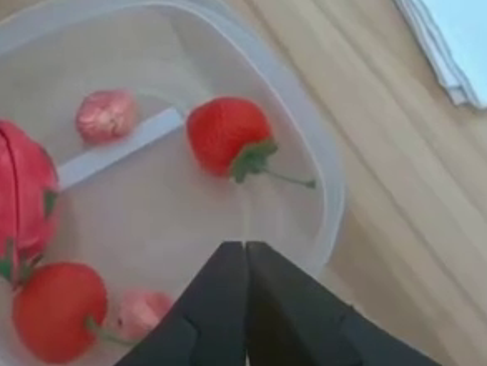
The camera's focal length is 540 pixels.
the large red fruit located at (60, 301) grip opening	0.035 metres
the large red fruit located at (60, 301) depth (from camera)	0.208 metres
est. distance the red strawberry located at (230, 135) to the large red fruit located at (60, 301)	0.101 metres
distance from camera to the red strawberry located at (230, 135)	0.243 metres
